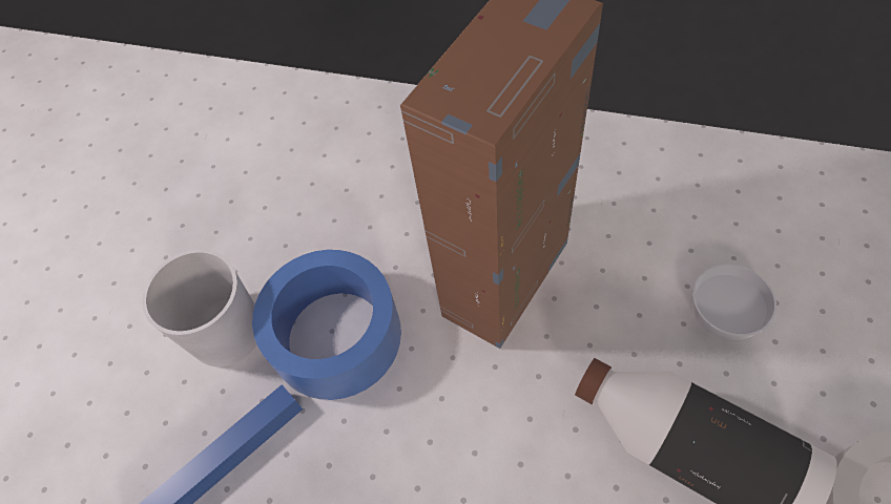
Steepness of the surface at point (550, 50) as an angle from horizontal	0°
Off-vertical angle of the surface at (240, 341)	3°
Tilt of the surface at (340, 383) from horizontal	90°
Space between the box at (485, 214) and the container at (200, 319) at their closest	14.2 cm
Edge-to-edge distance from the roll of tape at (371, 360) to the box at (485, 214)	3.3 cm
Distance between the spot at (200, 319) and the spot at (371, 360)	16.5 cm
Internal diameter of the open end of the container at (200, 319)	6.3 cm
